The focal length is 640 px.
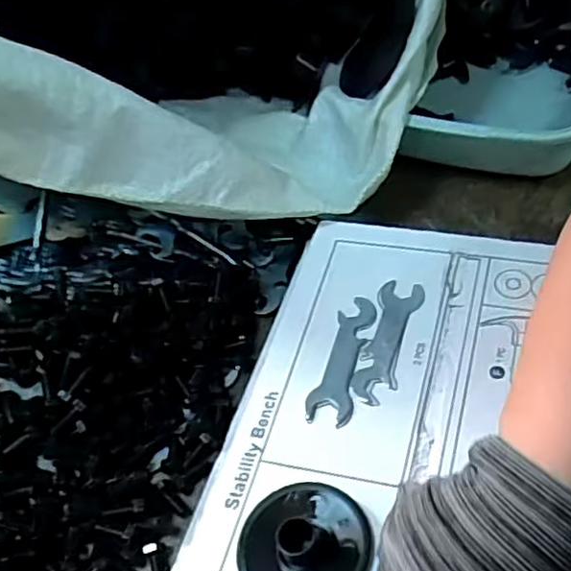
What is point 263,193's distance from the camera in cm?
47.9

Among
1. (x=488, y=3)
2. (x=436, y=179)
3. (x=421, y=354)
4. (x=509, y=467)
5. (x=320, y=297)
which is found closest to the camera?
(x=509, y=467)

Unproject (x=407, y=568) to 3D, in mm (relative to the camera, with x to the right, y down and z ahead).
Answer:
(50, 116, 250)

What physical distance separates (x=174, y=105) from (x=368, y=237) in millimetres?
239

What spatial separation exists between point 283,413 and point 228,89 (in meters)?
0.344

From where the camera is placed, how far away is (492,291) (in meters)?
0.421

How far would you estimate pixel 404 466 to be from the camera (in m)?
0.361

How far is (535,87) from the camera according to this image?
0.592 metres

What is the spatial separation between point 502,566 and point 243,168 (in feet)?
1.089

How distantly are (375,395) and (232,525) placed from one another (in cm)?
11.4

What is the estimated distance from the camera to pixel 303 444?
0.385m

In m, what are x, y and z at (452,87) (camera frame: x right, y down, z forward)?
(0.162, -0.189, 0.615)

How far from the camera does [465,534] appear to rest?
24.7cm

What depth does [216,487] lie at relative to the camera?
0.394 m

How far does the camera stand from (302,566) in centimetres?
33.3

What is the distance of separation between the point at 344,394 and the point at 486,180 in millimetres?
245

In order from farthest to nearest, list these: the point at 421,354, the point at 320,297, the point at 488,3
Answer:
the point at 488,3, the point at 320,297, the point at 421,354

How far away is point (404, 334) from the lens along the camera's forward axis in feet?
1.363

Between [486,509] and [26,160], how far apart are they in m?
0.355

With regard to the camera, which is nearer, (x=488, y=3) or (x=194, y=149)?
(x=194, y=149)

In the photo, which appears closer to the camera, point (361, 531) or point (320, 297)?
point (361, 531)

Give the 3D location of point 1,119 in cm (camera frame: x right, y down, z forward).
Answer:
(-16.6, -9.7, 42.6)

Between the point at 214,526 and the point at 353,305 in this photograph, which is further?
the point at 353,305
